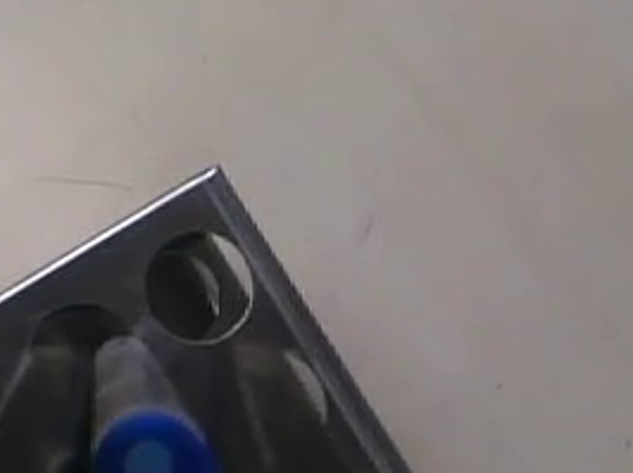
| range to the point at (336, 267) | 31.8 centimeters |
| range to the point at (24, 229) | 30.0 centimeters |
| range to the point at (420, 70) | 33.0 centimeters |
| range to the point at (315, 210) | 31.9 centimeters |
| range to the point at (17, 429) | 9.6 centimeters |
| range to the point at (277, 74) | 32.1 centimeters |
